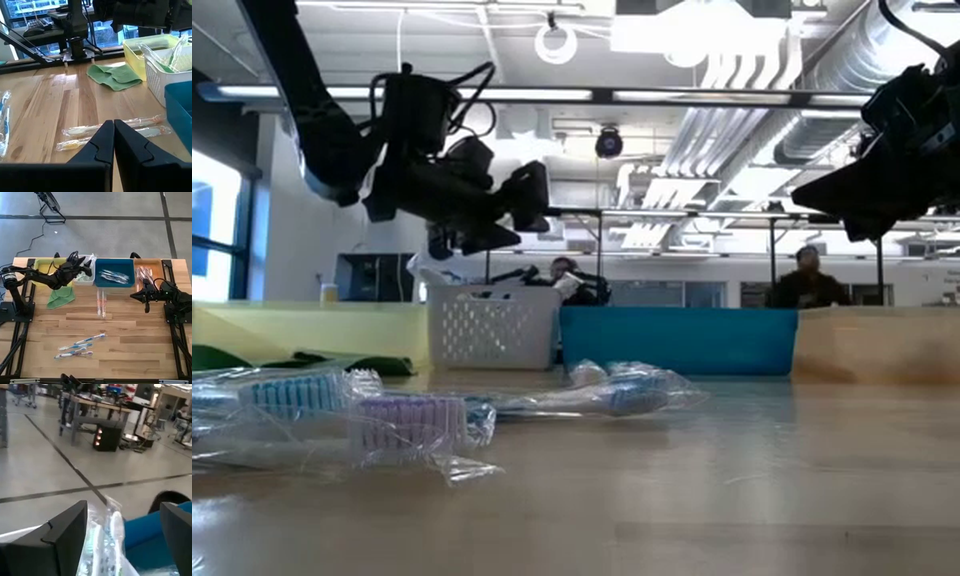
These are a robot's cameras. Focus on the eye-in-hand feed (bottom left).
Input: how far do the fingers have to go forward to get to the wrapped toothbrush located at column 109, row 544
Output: 0.036 metres or so.
